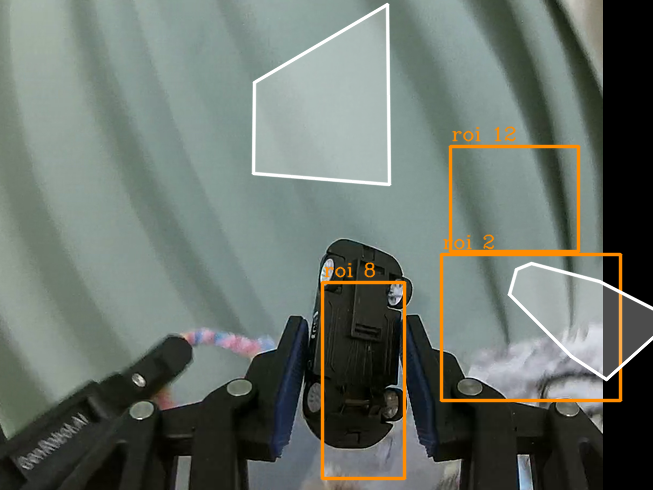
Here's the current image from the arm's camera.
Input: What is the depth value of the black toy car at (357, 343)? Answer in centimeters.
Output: 10.8 cm
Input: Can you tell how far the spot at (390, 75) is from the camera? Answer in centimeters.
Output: 38.9 cm
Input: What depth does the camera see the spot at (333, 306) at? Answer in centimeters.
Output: 11.2 cm
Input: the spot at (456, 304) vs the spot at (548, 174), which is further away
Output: the spot at (456, 304)
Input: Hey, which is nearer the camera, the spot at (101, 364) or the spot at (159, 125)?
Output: the spot at (101, 364)
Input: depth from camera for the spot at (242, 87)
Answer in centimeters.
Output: 45.1 cm
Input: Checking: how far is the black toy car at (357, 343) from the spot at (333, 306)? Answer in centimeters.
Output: 1.5 cm
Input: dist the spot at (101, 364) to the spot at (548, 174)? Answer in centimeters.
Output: 67.9 cm
